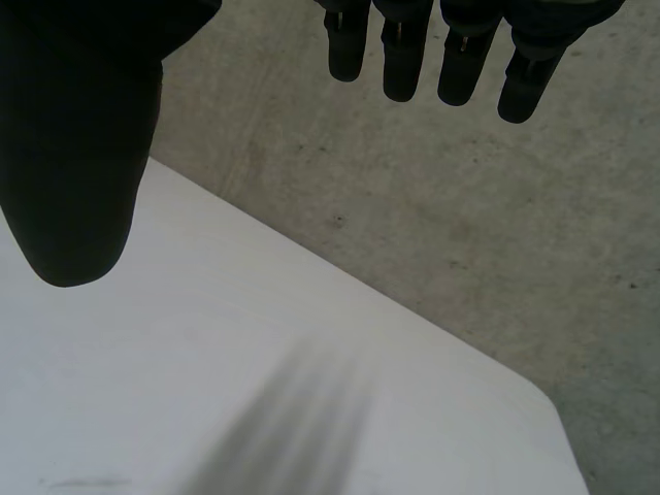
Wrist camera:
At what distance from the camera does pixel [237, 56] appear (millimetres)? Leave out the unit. 680
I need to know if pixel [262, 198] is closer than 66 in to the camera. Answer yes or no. yes
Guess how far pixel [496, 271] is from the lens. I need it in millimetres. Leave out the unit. 642
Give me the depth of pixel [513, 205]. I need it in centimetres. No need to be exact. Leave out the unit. 61
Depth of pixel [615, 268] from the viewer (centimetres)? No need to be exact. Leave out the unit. 59
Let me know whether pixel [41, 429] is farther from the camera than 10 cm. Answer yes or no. yes
